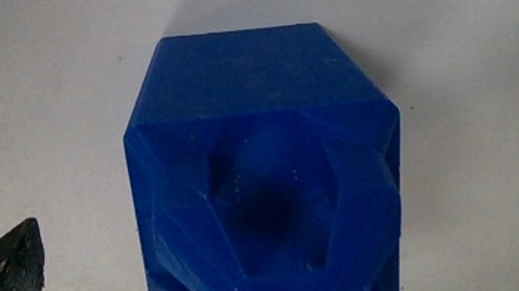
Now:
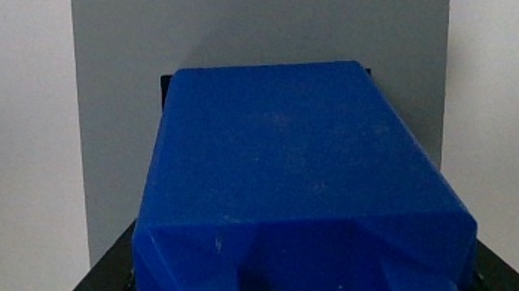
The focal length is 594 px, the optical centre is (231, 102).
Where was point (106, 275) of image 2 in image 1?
on the gripper
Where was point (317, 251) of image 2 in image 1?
moved
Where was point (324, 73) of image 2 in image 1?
moved
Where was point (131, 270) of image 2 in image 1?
on the gripper
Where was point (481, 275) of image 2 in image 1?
on the gripper
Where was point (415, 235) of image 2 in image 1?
on the gripper
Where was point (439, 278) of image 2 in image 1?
on the gripper
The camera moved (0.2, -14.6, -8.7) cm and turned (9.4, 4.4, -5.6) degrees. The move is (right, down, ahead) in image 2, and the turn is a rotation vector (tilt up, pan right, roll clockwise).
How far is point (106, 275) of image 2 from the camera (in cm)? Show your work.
In image 1: it moves with the camera, so can't triangulate
Estimated depth ~ 7.8 cm
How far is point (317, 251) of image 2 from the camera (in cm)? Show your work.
In image 1: it moved, so can't triangulate
Estimated depth ~ 7.2 cm
